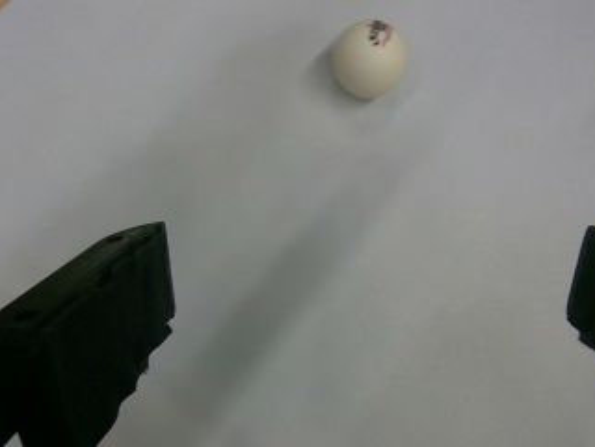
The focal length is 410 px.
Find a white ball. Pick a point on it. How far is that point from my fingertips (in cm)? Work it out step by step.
Where the fingertips would meet: pixel (367, 250), depth ≈ 11.4 cm
White ball: pixel (367, 60), depth ≈ 20.3 cm
Forward = object depth - fingertip depth = 20.3 - 11.4 = 8.9 cm
Right of the fingertips ≈ 0.8 cm
Down from the fingertips ≈ -9.0 cm
Straight-line distance = √(forward² + right² + down²) = √(8.9² + 0.8² + (-9.0)²) = 12.7 cm
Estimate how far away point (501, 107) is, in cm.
24.5
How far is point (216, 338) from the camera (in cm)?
21.0
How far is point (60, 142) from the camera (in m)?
0.218
